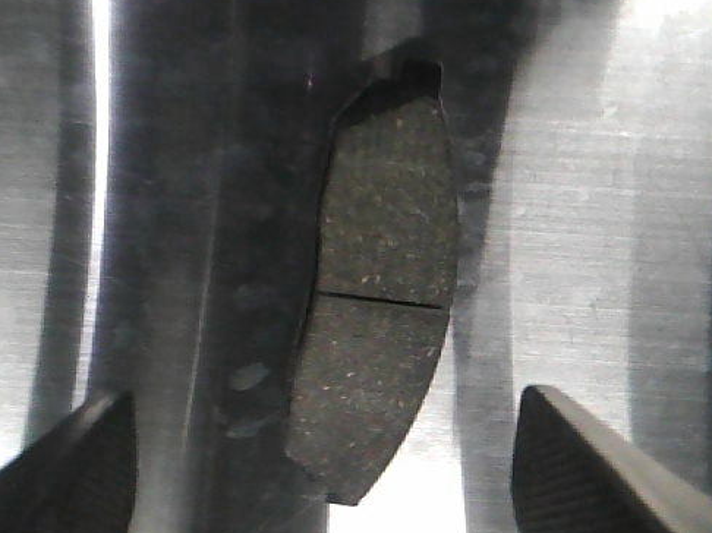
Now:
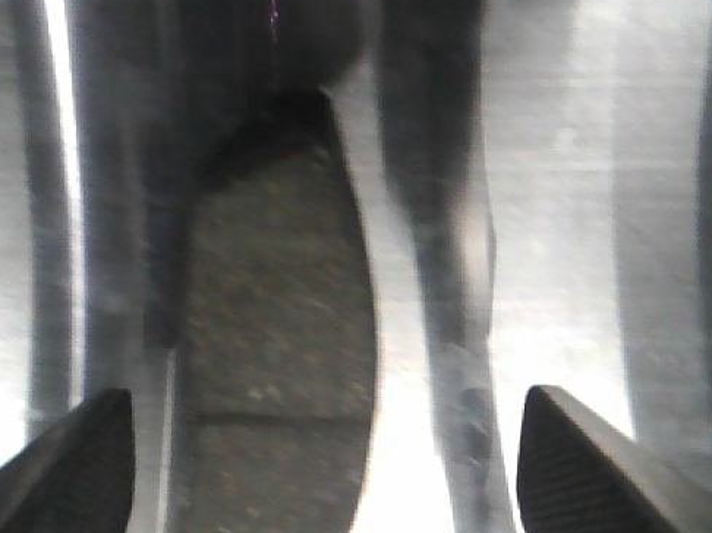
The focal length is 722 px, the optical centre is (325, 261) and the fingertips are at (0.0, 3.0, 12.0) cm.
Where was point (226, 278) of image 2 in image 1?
[356, 188]
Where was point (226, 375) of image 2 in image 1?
[344, 262]
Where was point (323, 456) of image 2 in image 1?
[408, 332]
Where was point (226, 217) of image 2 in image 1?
[363, 143]
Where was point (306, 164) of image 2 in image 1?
[425, 108]
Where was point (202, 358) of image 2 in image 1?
[330, 247]
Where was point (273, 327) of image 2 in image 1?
[385, 228]
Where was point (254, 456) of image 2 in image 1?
[356, 328]
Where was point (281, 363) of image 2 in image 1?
[386, 256]
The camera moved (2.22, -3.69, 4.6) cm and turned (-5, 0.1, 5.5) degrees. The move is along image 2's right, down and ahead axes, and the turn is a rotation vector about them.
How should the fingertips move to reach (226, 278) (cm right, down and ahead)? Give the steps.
Same point in image 1: (356, 188)
Lens distortion: small
Without the rotation = (356, 188) rotated by (5, -0.1, -5.5) degrees = (345, 121)
Parallax in y = 121 − 278 = -157 px
Pixels from centre = 121 − 261 = -140 px
Depth = (focal length × move down − pixels from centre × move ahead) ÷ parallax = (722 × (-3.69) − (-140) × 4.6) ÷ (-157) = (-2664.18 − (-644)) ÷ (-157) = -2020.18 ÷ (-157) = 12.9 cm
Right of the camera = (x − centre x) × depth ÷ focal length = (226 − 325) × 12.9 ÷ 722 = -1.8 cm
Down from the camera = (y − centre y) × depth ÷ focal length = (278 − 261) × 12.9 ÷ 722 = 0.3 cm
Offset = (right, down, depth) − fingertips = (-1.8, 0.3, 12.9) − (0.0, 3.0, 12.0) = (-1.8, -2.7, 0.9) cm
Is that point where the fingertips would close? no
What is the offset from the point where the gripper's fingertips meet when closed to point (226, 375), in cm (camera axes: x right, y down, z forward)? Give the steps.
Same point in image 1: (344, 262)
Lens distortion: small
Without the rotation = (344, 262) rotated by (5, -0.1, -5.5) degrees = (340, 197)
Parallax in y = 197 − 375 = -178 px
Pixels from centre = 197 − 261 = -64 px
Depth = (focal length × move down − pixels from centre × move ahead) ÷ parallax = (722 × (-3.69) − (-64) × 4.6) ÷ (-178) = (-2664.18 − (-294.4)) ÷ (-178) = -2369.78 ÷ (-178) = 13.3 cm
Right of the camera = (x − centre x) × depth ÷ focal length = (226 − 325) × 13.3 ÷ 722 = -1.8 cm
Down from the camera = (y − centre y) × depth ÷ focal length = (375 − 261) × 13.3 ÷ 722 = 2.1 cm
Offset = (right, down, depth) − fingertips = (-1.8, 2.1, 13.3) − (0.0, 3.0, 12.0) = (-1.8, -0.9, 1.3) cm
Is that point where the fingertips would close? no
